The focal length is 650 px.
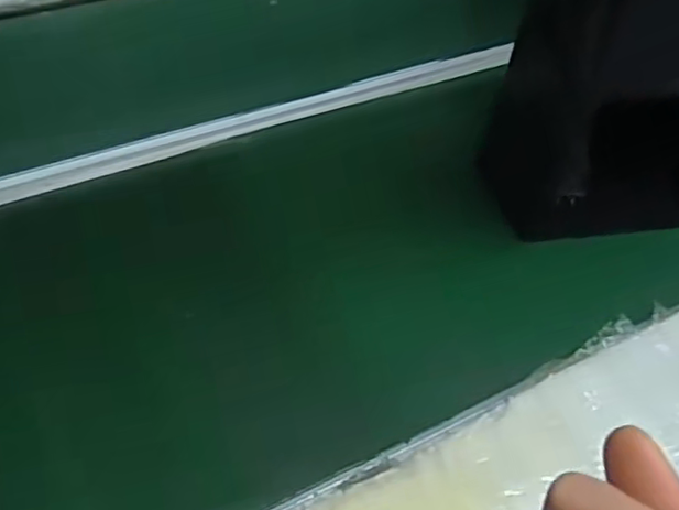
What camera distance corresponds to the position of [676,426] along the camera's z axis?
53.1 cm

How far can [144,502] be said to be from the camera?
75.5cm

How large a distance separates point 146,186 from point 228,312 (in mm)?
194

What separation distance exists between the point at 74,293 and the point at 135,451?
20.6 cm

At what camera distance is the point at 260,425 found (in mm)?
819

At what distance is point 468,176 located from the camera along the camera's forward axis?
0.813 metres

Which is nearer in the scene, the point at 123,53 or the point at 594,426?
the point at 594,426

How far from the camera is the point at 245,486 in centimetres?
79.1

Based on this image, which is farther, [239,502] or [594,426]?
[239,502]

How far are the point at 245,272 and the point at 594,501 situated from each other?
68.2 centimetres

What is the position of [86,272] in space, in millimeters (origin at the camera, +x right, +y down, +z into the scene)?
(-313, 22, 773)

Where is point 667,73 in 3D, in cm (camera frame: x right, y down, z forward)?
(26.1, -14.6, 56.0)

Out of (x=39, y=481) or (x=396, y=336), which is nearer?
(x=39, y=481)

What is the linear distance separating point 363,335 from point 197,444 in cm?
25.1

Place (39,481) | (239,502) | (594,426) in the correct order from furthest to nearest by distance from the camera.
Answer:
1. (239,502)
2. (39,481)
3. (594,426)

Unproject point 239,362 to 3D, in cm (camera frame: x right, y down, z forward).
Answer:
(-13.0, 14.0, 83.4)

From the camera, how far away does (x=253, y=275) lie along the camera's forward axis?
0.853 meters

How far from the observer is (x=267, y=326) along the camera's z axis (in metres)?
0.849

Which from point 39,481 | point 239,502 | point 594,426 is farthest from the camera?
point 239,502

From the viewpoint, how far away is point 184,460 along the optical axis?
783 millimetres

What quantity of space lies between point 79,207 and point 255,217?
225 mm

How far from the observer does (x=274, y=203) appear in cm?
85.3

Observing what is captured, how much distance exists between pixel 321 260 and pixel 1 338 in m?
0.402
